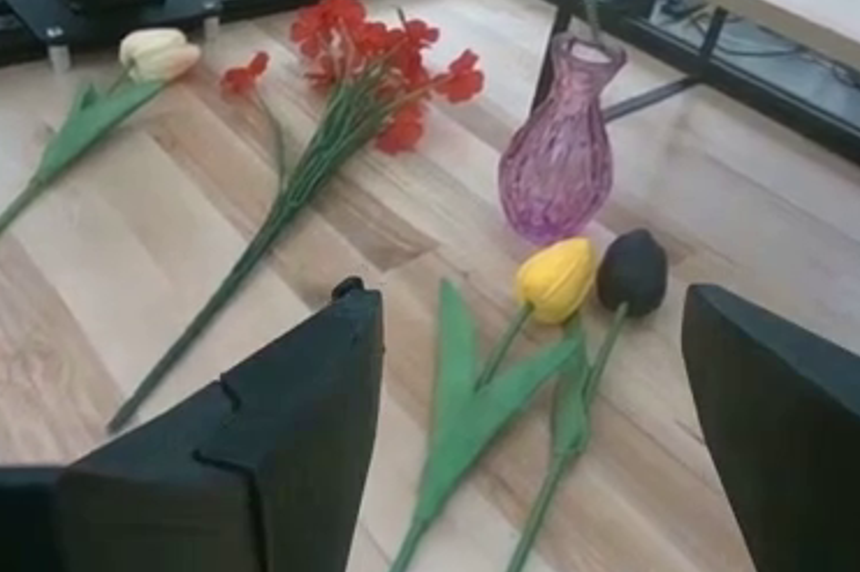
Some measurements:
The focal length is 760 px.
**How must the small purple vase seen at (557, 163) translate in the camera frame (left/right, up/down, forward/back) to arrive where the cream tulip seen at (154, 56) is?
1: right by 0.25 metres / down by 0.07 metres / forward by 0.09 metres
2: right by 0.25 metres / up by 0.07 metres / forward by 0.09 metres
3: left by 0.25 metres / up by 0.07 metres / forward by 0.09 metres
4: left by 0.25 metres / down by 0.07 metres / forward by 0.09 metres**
3: left by 0.25 metres / up by 0.07 metres / forward by 0.09 metres

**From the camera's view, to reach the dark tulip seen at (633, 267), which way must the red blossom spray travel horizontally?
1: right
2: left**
1: right

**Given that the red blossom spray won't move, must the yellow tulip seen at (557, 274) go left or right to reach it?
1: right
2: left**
2: left

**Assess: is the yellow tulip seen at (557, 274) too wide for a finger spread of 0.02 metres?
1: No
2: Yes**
2: Yes

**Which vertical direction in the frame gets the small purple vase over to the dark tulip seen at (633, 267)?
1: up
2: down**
2: down

